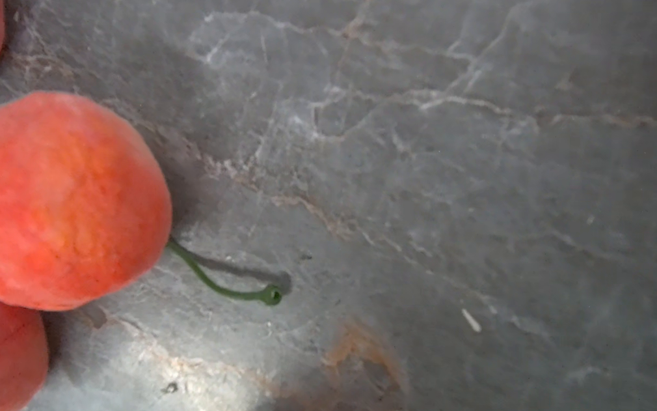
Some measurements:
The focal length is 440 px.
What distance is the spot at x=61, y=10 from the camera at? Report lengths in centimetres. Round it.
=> ~12 cm
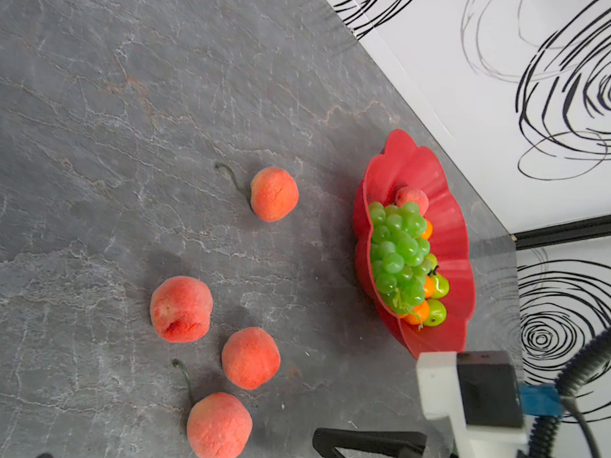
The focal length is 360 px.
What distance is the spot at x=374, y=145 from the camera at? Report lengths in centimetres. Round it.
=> ~52 cm
